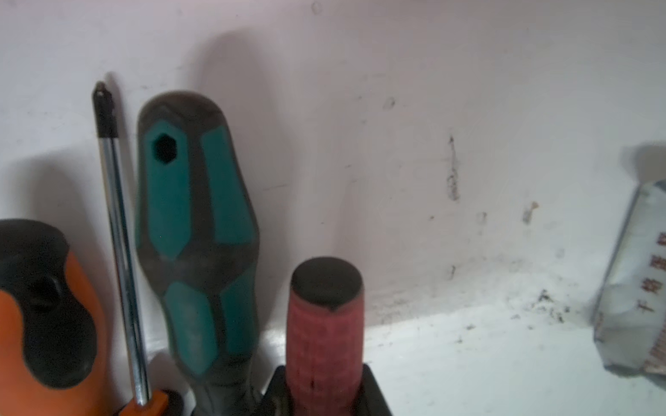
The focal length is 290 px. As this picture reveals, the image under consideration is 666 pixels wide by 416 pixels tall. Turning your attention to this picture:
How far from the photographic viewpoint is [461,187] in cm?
10.3

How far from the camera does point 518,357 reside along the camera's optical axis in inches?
4.71

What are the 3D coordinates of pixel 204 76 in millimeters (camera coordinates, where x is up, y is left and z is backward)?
(38, 39, -87)

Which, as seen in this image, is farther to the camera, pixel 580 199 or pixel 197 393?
pixel 580 199

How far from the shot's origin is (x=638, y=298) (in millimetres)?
109

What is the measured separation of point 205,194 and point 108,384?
0.085m

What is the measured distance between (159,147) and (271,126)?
0.113 ft

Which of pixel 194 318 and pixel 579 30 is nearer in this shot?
pixel 194 318

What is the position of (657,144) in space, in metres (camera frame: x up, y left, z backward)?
(0.020, -0.113, -0.107)

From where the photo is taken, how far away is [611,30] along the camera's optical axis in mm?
98

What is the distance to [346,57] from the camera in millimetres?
91

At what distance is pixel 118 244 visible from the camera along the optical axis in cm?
8.8

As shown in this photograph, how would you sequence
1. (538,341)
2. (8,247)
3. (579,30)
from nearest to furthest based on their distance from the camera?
(8,247) → (579,30) → (538,341)

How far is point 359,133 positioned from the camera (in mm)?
95

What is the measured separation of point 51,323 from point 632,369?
0.185 meters

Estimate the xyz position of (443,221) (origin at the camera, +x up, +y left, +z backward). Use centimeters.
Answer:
(-0.4, -3.9, -10.5)

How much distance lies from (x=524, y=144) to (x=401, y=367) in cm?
8.9

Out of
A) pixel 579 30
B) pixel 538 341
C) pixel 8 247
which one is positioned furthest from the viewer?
pixel 538 341

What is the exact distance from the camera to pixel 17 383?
72mm

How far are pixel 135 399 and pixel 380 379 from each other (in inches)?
3.55

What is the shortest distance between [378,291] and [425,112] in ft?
0.198

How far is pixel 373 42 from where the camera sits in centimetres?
9.1

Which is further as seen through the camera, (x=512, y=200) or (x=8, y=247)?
(x=512, y=200)
